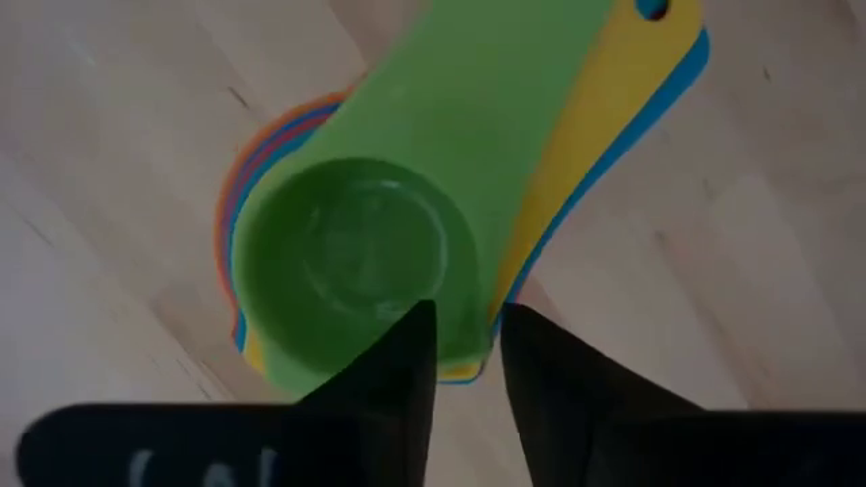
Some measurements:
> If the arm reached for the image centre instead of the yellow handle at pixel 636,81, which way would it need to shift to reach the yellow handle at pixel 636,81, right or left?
right
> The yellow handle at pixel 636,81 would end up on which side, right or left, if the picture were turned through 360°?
right
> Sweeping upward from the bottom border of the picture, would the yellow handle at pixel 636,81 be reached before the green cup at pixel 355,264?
no
